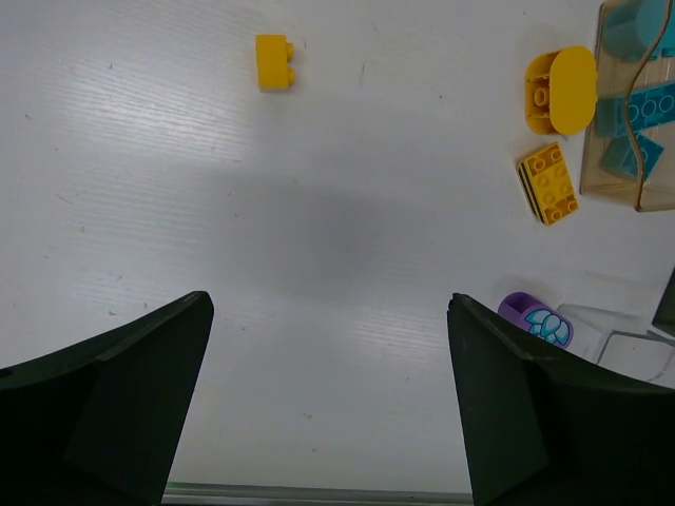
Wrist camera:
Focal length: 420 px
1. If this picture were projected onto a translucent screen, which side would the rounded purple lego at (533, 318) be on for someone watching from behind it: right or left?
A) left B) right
A) left
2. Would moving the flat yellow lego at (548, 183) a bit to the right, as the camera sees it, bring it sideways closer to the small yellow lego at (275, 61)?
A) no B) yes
A) no
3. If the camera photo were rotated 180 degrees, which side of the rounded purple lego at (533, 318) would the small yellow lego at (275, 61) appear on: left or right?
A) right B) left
A) right
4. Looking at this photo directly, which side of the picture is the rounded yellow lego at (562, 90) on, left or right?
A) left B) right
B) right
